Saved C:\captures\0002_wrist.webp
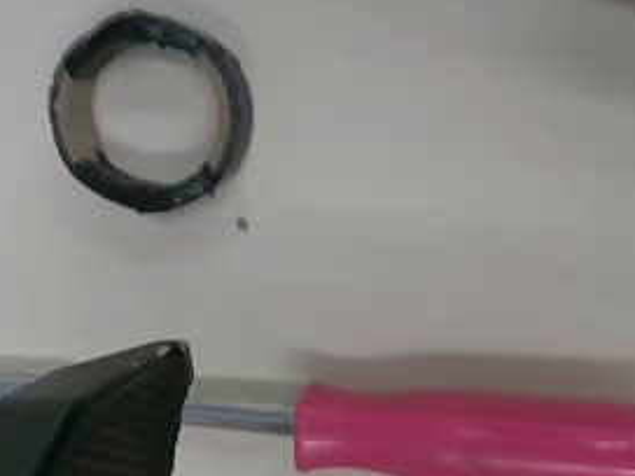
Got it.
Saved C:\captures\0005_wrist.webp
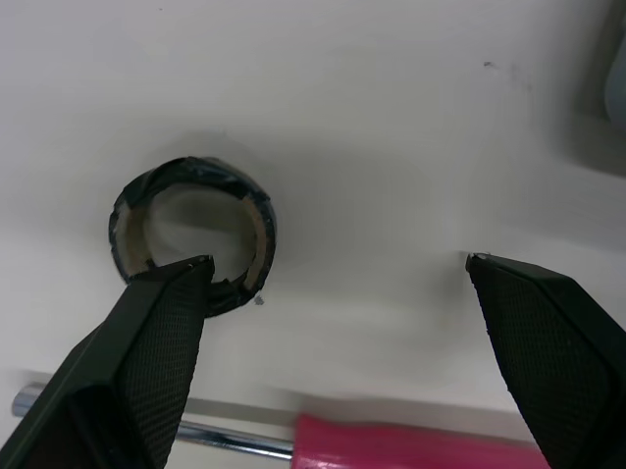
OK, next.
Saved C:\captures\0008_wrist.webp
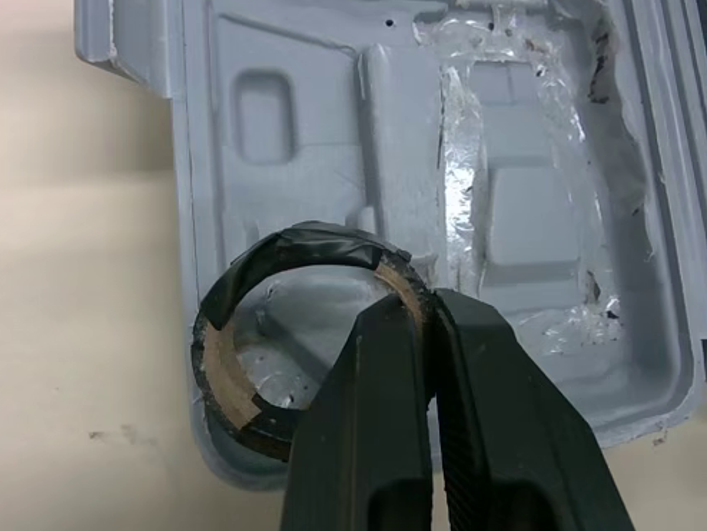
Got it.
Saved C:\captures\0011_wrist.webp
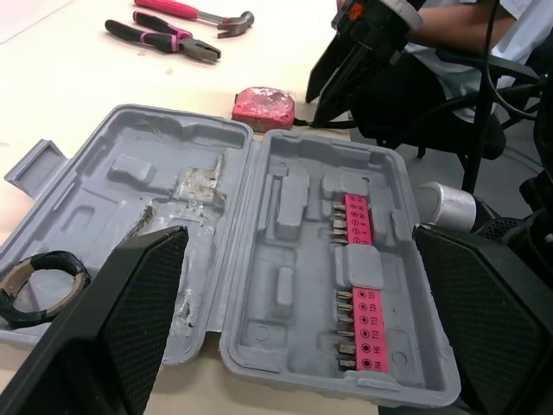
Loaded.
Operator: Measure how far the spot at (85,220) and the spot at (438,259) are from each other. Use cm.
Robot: 21.6
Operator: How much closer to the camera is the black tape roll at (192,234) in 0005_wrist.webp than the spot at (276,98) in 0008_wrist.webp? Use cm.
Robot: 3.4
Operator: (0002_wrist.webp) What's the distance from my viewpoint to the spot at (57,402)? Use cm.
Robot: 7.8
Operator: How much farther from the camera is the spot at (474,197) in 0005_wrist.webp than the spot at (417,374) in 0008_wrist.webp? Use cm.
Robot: 3.2
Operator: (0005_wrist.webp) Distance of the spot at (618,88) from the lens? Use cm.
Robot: 8.4
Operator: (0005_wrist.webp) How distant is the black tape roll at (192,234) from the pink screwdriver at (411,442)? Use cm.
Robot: 8.7
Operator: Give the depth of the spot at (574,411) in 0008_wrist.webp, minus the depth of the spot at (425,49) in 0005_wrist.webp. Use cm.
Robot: -2.8
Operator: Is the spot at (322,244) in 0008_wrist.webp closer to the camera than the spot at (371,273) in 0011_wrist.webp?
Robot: yes
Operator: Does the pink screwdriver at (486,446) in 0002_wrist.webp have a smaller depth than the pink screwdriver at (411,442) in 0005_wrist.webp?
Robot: no
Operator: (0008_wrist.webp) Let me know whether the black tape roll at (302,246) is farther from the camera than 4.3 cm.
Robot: yes
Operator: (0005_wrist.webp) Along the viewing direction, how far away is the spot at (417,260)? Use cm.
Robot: 10.9
